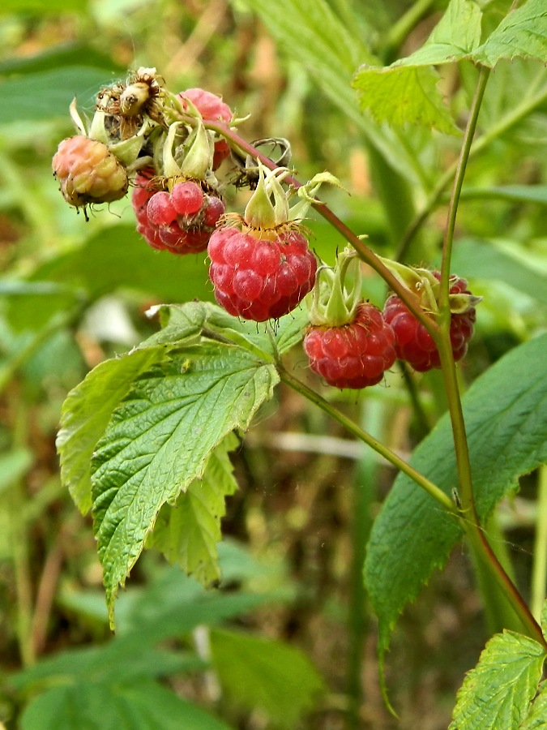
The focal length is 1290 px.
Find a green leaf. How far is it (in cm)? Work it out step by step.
Position in the image: (167, 443)
Opposite edges: (99, 555), (235, 348)
Span in pixels = √((235 − 99)² + (555 − 348)²) = 248 px
Real span ≈ 3.7 cm
Distance from the camera = focal length × real span / span in pixels = 1290 × 3.7 / 248 = 19.2 cm
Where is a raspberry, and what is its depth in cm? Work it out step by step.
Position in the image: (260, 271)
Opposite edges: (210, 266), (314, 275)
Span in pixels = √((314 − 210)² + (275 − 266)²) = 104 px
Real span ≈ 1.5 cm
Distance from the camera = focal length × real span / span in pixels = 1290 × 1.5 / 104 = 18.6 cm
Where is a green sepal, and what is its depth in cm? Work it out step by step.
Position in the image: (336, 292)
Opposite edges: (324, 324), (352, 248)
Span in pixels = √((352 − 324)² + (324 − 248)²) = 81 px
Real span ≈ 1.3 cm
Distance from the camera = focal length × real span / span in pixels = 1290 × 1.3 / 81 = 20.7 cm
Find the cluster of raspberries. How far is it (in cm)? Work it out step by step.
Position in the image: (244, 244)
Opposite edges: (82, 130), (422, 371)
Span in pixels = √((422 − 82)² + (371 − 130)²) = 417 px
Real span ≈ 6.3 cm
Distance from the camera = focal length × real span / span in pixels = 1290 × 6.3 / 417 = 19.5 cm
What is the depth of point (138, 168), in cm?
19.8
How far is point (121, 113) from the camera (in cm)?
19.4
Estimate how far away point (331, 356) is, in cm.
20.1
